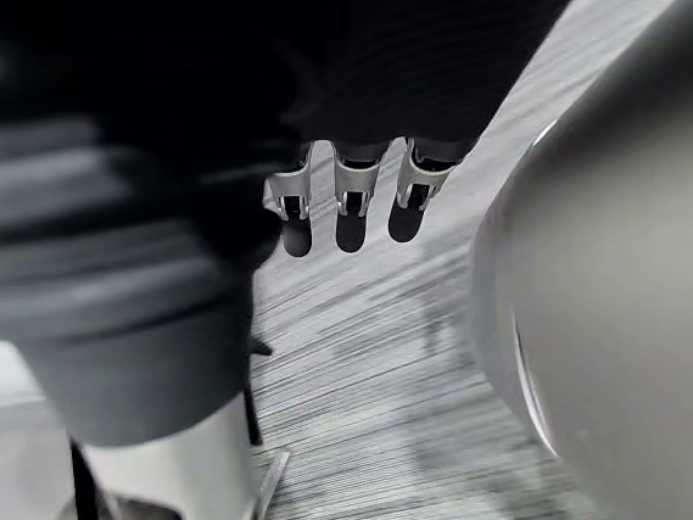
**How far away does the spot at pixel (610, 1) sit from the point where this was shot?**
55.9 cm

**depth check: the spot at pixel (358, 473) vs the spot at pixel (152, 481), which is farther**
the spot at pixel (358, 473)

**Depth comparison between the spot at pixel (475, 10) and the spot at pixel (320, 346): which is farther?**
the spot at pixel (320, 346)

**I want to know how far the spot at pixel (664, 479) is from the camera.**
12.6 cm

